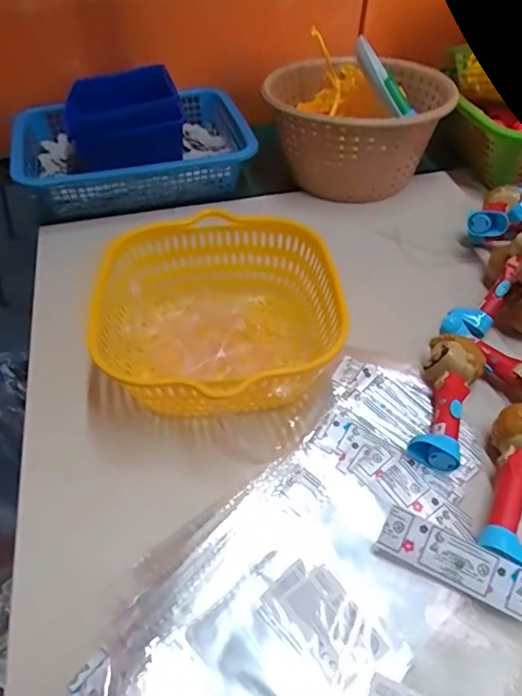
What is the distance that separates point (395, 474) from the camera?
364mm

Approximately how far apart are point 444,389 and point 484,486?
77 millimetres

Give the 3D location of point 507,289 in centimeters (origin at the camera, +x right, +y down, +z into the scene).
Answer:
(22.9, -5.4, 47.2)

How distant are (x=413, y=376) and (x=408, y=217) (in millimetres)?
268

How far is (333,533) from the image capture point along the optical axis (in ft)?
1.121

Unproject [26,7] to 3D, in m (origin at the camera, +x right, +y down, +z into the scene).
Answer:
(-0.276, -0.402, 0.600)

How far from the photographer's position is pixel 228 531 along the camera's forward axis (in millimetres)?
347

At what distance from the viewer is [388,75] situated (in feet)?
2.174

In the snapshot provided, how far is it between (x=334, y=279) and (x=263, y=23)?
929 mm

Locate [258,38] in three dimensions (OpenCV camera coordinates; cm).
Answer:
(-0.5, -66.9, 109.7)

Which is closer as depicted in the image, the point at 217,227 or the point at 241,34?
the point at 217,227

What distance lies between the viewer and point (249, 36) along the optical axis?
1.090 m

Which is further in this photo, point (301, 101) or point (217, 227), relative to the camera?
point (301, 101)

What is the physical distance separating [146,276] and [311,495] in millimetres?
257

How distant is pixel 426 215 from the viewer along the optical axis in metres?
0.634

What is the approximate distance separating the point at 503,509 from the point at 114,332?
1.039 feet

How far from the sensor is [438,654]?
0.300m

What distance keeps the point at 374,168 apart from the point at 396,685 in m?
0.514

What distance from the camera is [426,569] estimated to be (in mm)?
322

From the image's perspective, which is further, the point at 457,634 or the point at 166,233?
the point at 166,233

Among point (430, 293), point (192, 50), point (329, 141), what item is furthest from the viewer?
point (192, 50)

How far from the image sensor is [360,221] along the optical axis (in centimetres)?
60.7

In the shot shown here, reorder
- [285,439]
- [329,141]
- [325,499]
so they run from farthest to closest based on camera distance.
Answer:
[329,141] > [285,439] > [325,499]
